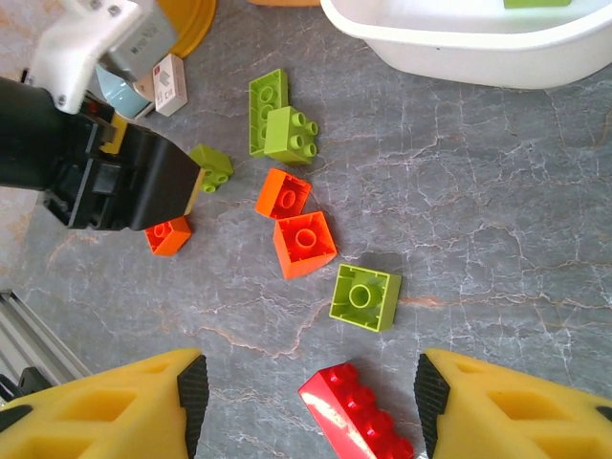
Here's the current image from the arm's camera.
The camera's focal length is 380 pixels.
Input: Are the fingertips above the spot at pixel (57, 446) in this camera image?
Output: Yes.
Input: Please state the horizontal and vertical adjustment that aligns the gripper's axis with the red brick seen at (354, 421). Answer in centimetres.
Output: Move 2 centimetres right and 10 centimetres down.
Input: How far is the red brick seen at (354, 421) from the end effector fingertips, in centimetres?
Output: Roughly 12 centimetres.
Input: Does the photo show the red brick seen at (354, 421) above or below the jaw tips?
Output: In the photo, the red brick seen at (354, 421) is below the jaw tips.
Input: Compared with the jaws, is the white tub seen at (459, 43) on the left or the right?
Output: From what I can see, right.
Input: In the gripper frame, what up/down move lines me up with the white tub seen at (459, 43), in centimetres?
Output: Move the gripper 7 centimetres up.
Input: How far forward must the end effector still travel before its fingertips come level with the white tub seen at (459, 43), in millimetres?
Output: 104 millimetres more.
